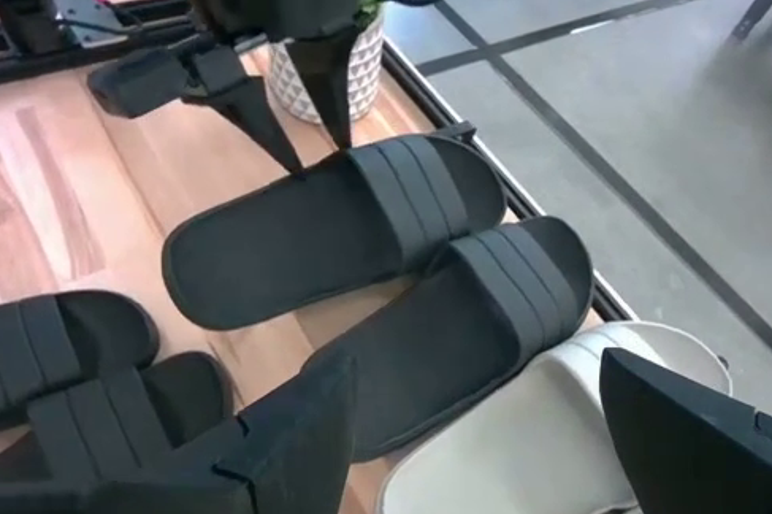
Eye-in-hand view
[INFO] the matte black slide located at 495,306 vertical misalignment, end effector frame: down 8 centimeters
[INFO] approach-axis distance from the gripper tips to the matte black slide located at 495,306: 22 centimeters
